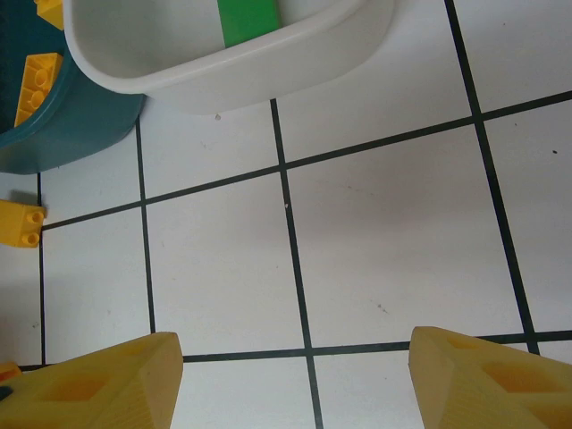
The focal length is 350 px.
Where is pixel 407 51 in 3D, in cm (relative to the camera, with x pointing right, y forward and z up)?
(6.2, 18.0, 8.6)

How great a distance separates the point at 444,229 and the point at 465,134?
1.81 inches

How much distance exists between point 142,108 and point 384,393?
22.7cm

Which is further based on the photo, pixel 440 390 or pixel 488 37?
pixel 488 37

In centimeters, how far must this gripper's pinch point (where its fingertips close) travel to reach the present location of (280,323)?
9.9

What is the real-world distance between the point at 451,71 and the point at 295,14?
0.093 metres

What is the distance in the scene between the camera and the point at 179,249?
0.713 ft

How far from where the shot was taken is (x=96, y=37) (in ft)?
0.578

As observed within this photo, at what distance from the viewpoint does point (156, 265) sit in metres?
0.222

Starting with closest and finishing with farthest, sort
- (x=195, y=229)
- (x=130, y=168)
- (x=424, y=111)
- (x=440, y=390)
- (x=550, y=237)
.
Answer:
(x=440, y=390) < (x=550, y=237) < (x=424, y=111) < (x=195, y=229) < (x=130, y=168)

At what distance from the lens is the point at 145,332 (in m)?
0.220

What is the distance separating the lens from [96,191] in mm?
248

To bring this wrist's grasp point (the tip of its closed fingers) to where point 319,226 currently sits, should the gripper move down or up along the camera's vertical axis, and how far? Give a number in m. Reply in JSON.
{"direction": "up", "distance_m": 0.030}

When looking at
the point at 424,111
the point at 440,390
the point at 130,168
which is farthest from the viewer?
the point at 130,168

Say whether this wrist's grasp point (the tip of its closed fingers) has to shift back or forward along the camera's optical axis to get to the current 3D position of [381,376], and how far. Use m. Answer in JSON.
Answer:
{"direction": "forward", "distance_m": 0.075}

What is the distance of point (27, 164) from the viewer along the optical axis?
0.235 m

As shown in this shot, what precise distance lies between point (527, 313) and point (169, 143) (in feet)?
0.707

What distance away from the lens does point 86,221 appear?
248mm

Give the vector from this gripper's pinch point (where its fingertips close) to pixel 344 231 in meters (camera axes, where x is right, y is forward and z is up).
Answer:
(0.028, 0.089, 0.027)

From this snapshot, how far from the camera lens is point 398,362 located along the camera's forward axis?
6.54 inches

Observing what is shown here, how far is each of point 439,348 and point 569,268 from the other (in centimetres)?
11.1

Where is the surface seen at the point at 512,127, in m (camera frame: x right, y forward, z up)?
(0.103, 0.159, 0.041)

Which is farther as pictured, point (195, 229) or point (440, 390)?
point (195, 229)

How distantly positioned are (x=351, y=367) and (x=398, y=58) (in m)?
0.158

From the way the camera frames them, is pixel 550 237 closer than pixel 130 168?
Yes

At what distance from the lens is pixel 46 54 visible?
24.4cm

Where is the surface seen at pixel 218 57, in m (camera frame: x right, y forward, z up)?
(-0.027, 0.140, 0.064)
